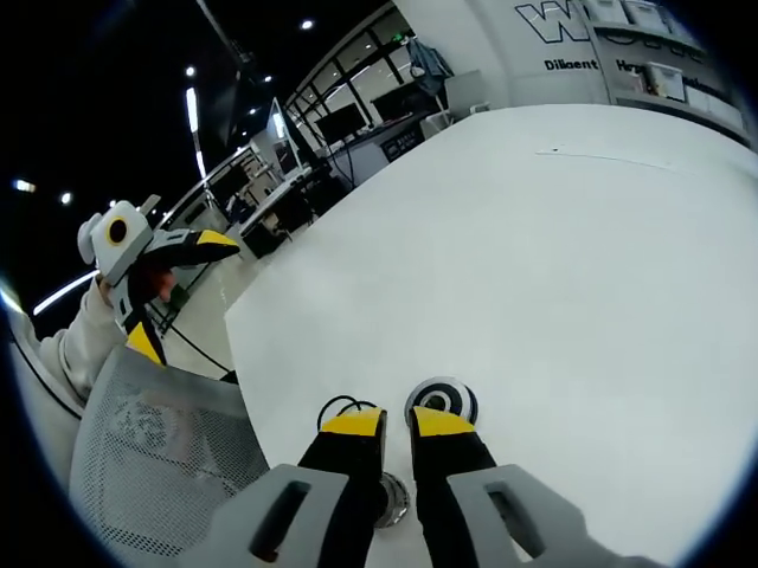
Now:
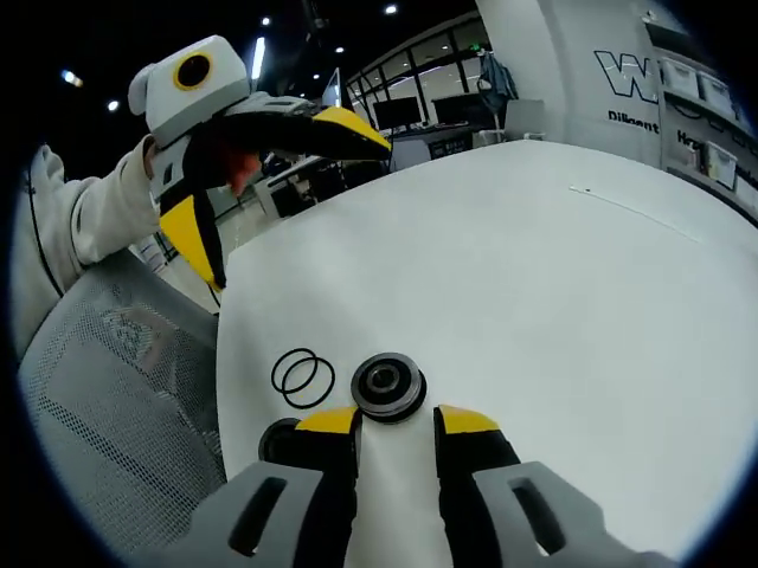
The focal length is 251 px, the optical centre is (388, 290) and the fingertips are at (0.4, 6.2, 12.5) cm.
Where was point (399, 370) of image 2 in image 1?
[448, 394]
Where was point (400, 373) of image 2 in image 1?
[450, 396]
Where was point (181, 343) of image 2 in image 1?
[210, 422]
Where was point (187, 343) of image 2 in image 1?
[217, 421]
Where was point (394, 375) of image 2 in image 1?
[445, 400]
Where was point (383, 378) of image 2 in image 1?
[434, 404]
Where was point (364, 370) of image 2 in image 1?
[413, 403]
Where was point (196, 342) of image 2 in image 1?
[226, 418]
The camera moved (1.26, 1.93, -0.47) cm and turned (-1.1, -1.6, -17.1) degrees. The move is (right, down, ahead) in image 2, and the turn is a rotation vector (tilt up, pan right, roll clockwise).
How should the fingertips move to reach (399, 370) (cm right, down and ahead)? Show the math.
In image 1: (448, 394)
Lens distortion: too large to triangulate
Depth by eye: about 13.8 cm
Right of the camera: about 0.6 cm
Down from the camera: about 4.6 cm
Offset = (right, down, depth) - fingertips = (0.6, 4.6, 13.8) - (0.4, 6.2, 12.5) = (0.2, -1.6, 1.3) cm
If I closed now, would that point be between the fingertips? maybe
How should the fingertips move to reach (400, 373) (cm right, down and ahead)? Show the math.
In image 1: (450, 396)
Lens distortion: too large to triangulate
Depth by eye: about 13.6 cm
Right of the camera: about 0.7 cm
Down from the camera: about 4.7 cm
Offset = (right, down, depth) - fingertips = (0.7, 4.7, 13.6) - (0.4, 6.2, 12.5) = (0.3, -1.5, 1.1) cm
If I closed now, would that point be between the fingertips? maybe
